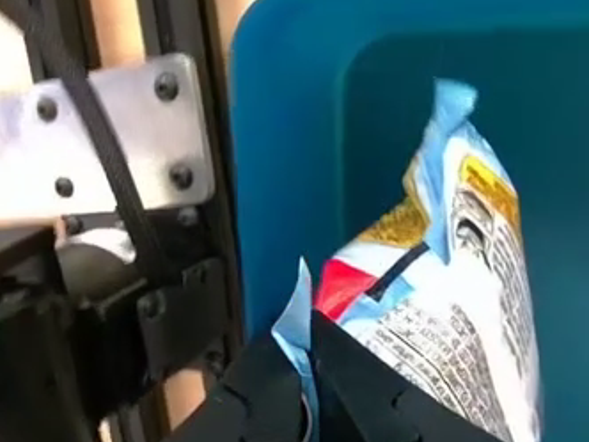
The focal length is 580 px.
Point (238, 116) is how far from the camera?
140 millimeters

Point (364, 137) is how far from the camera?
200 millimeters

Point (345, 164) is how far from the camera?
204 millimeters

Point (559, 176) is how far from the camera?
182 millimeters

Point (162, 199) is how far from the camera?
207 millimeters

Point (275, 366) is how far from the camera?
79 millimeters

